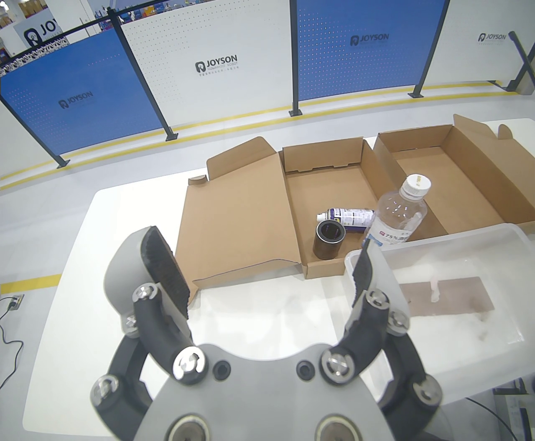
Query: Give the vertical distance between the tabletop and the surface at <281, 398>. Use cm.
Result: 31.3 centimeters
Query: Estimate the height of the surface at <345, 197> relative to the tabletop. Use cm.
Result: 0.0 centimeters
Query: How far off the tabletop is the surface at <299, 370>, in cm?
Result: 30.9 centimeters
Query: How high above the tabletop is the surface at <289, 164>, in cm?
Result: 3.2 centimeters
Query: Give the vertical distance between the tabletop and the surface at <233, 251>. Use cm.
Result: 3.3 centimeters
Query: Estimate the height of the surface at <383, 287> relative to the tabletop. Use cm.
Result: 29.0 centimeters
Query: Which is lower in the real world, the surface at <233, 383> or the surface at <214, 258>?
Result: the surface at <214, 258>
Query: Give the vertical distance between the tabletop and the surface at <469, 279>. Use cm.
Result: 0.0 centimeters
